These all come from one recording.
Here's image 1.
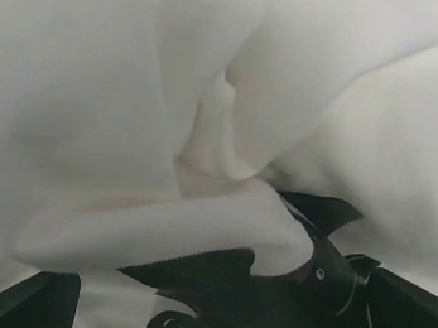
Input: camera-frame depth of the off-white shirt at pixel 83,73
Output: 4.1 inches.
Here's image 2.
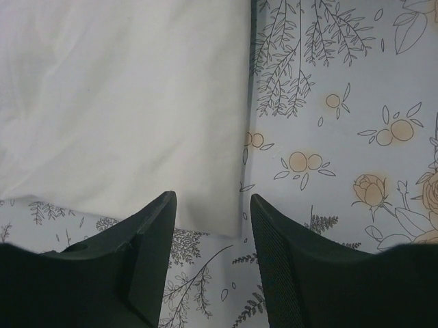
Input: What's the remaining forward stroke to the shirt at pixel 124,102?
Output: 3.3 inches.
